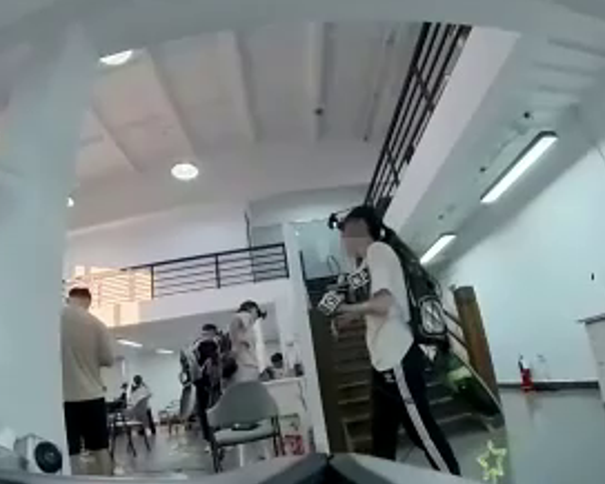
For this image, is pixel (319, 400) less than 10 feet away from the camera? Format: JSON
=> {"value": true}
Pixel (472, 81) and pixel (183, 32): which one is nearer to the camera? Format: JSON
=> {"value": "pixel (183, 32)"}
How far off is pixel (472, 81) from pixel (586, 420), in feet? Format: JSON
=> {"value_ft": 8.6}
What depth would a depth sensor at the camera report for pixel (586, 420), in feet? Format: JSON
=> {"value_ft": 5.6}
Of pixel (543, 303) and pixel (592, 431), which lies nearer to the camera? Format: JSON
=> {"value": "pixel (592, 431)"}
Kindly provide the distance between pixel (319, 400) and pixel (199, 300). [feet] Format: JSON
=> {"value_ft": 15.9}
